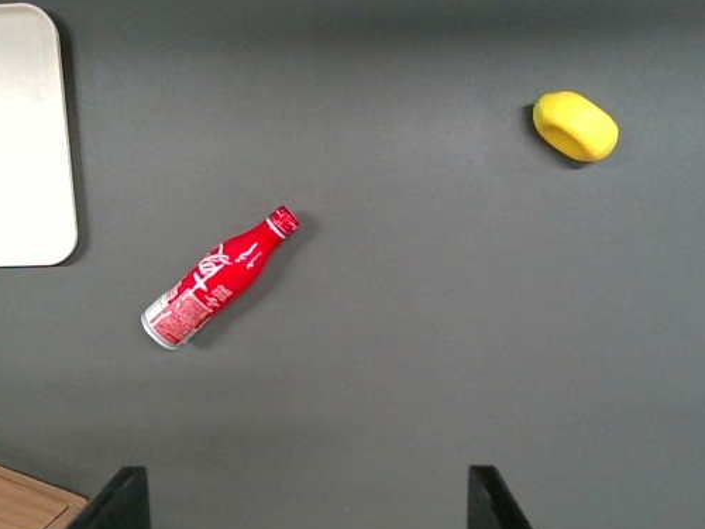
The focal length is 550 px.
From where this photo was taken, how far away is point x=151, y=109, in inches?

Roughly 22.7 in.

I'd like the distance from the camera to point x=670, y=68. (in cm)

56.5 cm or so.

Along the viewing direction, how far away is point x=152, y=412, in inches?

It's roughly 23.4 in from the lens.

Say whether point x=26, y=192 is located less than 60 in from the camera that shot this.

yes

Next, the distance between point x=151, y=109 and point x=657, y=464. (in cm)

Looks like 67.2 cm.

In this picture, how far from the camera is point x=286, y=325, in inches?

Roughly 23.1 in from the viewpoint.

